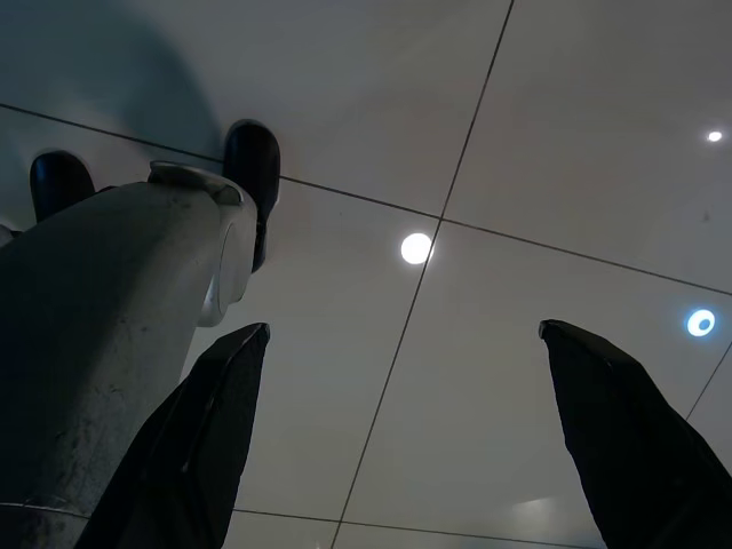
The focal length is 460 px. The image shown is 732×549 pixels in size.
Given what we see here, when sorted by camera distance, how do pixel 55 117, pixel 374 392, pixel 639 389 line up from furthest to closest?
pixel 374 392, pixel 55 117, pixel 639 389

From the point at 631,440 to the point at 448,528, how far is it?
0.922 metres

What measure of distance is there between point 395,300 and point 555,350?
589 millimetres

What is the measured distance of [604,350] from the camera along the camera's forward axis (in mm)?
92

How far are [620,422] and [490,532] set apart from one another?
0.955m

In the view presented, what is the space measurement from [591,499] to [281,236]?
57.6 cm

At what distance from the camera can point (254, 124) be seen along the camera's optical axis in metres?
0.573

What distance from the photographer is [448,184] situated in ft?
2.118

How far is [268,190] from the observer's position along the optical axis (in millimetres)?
572

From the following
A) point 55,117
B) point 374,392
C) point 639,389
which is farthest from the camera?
point 374,392

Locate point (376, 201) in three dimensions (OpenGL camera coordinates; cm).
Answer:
(1.4, 9.0, -63.8)

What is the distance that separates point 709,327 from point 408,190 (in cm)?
60.0

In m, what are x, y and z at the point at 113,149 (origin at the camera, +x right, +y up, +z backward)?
(-0.308, 0.144, -0.564)

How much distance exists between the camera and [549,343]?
0.112m

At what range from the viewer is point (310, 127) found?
593 mm

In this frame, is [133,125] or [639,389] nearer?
[639,389]

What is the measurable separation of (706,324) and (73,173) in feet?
3.269

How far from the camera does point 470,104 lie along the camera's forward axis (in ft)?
1.992

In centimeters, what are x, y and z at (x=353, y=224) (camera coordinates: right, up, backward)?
(-1.8, 5.9, -64.6)

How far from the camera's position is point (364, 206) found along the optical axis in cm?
63.4

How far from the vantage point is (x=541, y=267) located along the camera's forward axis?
2.334ft

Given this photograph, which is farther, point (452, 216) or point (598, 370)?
point (452, 216)

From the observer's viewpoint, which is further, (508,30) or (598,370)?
(508,30)
